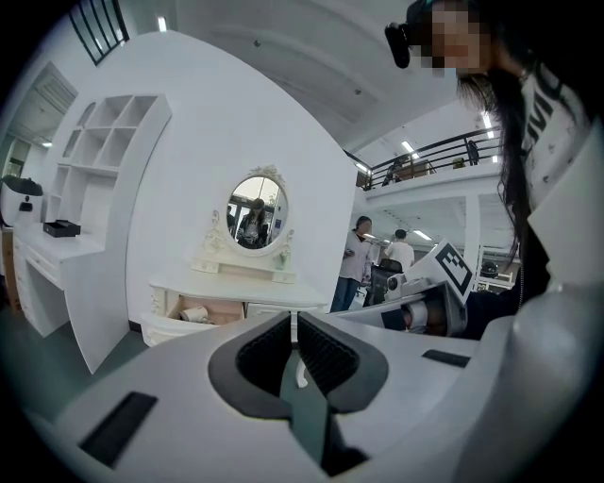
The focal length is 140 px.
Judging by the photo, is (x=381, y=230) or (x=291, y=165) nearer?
(x=291, y=165)

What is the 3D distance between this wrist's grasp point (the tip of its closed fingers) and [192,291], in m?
0.66

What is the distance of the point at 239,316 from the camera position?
639 millimetres

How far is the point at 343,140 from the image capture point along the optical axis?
3829 mm

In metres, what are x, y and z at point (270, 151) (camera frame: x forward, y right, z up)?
(0.988, -0.223, 0.702)

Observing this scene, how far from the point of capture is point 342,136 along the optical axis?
380.6cm

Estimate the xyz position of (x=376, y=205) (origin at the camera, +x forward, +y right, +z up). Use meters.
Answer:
(2.984, 1.762, 0.837)

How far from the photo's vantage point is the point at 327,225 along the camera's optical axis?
123.6cm

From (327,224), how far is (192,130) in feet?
4.45

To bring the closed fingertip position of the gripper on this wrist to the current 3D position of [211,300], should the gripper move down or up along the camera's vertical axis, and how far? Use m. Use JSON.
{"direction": "down", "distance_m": 0.236}

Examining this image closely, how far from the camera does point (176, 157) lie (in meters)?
0.75

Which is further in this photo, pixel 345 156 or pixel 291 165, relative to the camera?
pixel 345 156

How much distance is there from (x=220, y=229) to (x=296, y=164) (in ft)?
2.54

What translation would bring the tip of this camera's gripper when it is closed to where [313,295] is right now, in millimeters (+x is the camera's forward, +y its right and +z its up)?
(747, 84, -286)

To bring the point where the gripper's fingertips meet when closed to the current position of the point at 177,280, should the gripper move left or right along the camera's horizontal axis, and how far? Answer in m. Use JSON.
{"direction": "left", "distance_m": 0.606}

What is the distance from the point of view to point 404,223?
4026mm

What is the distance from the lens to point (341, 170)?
127.0 cm

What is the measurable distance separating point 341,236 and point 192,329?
4.120ft

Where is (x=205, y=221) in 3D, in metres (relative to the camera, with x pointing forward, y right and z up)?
(0.867, -0.640, 0.140)

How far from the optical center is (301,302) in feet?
2.44

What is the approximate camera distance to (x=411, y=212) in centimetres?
314.3

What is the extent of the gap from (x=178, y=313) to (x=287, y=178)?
1.08m

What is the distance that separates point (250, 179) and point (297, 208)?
16.41 inches

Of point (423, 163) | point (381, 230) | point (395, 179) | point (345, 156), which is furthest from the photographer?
point (381, 230)

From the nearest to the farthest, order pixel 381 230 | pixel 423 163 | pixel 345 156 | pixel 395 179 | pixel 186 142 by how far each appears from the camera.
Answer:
pixel 186 142 → pixel 345 156 → pixel 423 163 → pixel 395 179 → pixel 381 230

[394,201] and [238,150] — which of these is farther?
[394,201]

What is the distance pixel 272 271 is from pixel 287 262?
12.8 centimetres
